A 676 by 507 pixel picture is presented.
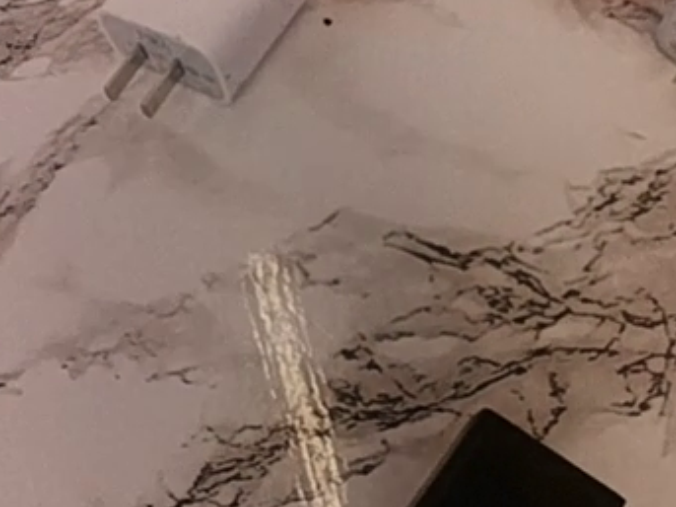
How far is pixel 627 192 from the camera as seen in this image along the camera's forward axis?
0.164 m

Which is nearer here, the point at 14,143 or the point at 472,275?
the point at 472,275

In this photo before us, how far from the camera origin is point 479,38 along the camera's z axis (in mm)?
182

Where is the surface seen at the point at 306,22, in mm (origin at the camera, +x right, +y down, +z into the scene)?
(-9, -66, 187)

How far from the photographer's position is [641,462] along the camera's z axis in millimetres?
141

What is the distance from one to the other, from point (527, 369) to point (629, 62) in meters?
0.095

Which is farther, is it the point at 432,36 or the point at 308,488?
the point at 432,36

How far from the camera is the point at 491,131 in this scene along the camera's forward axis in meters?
0.172

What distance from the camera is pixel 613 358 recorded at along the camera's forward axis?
0.150 meters

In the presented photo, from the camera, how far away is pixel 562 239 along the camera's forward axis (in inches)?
6.33

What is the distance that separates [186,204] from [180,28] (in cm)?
4.4

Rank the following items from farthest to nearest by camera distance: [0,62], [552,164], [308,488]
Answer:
1. [0,62]
2. [552,164]
3. [308,488]

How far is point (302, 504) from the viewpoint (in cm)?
14.4

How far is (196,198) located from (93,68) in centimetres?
5.7

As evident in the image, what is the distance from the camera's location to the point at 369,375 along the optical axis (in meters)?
0.153

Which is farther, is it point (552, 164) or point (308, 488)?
point (552, 164)

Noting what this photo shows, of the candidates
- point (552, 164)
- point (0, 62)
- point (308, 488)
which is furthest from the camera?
point (0, 62)

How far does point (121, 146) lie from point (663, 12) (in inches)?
6.46

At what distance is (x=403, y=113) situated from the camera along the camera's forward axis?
0.175 meters

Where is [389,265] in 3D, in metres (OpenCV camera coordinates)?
(0.012, 0.003, 0.161)

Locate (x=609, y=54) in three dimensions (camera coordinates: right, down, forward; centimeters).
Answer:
(7.7, -5.7, 17.8)

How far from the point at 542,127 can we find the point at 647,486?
0.094 meters
